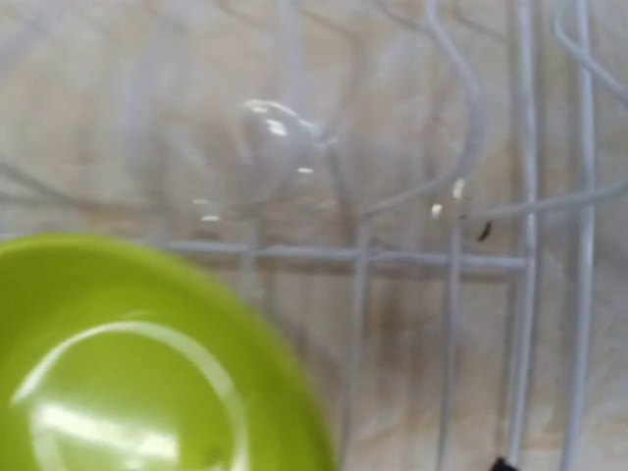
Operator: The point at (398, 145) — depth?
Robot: About 175 millimetres.
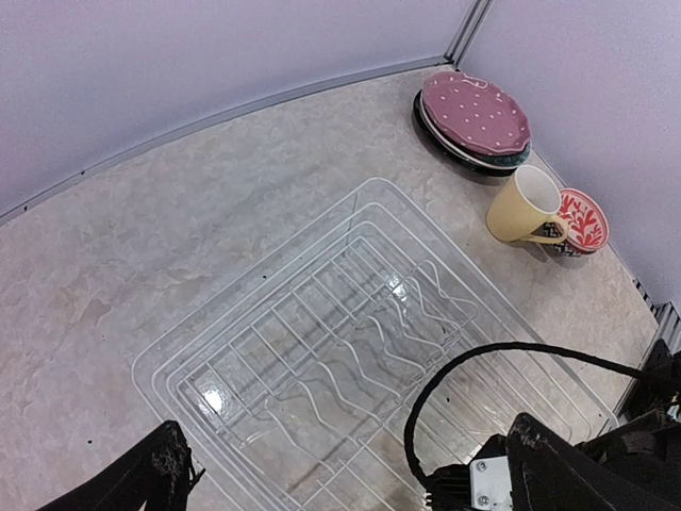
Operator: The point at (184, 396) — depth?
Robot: About 352 millimetres.
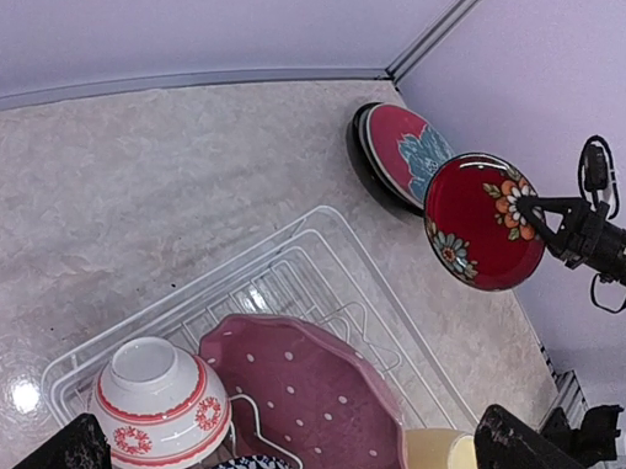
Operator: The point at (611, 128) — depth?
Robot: About 608 millimetres.
